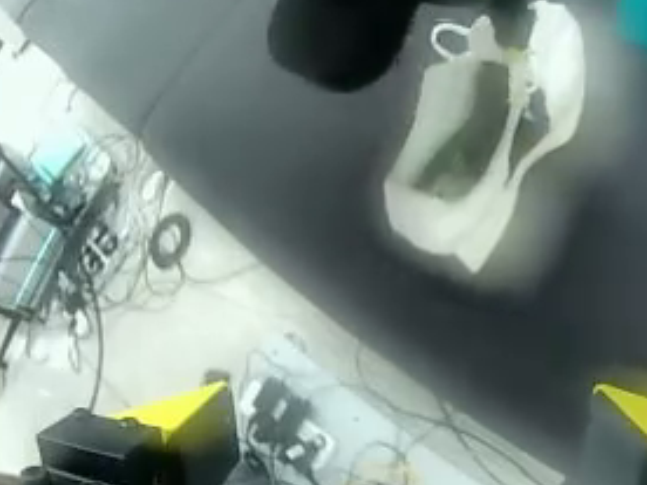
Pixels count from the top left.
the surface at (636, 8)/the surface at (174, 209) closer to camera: surface at (636, 8)
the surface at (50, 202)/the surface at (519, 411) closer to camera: surface at (519, 411)
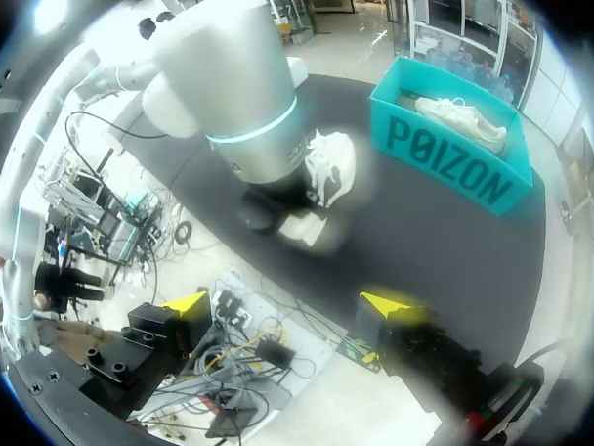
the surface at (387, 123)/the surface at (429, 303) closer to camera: surface at (429, 303)
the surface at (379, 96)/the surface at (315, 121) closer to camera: surface at (379, 96)
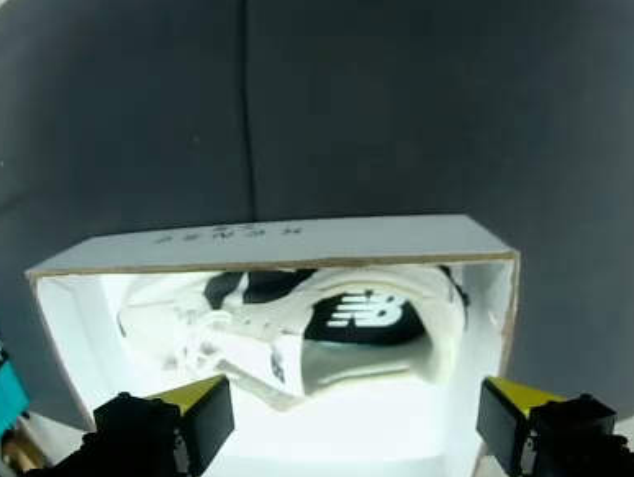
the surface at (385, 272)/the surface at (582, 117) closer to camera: surface at (385, 272)
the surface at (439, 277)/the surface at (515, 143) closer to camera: surface at (439, 277)
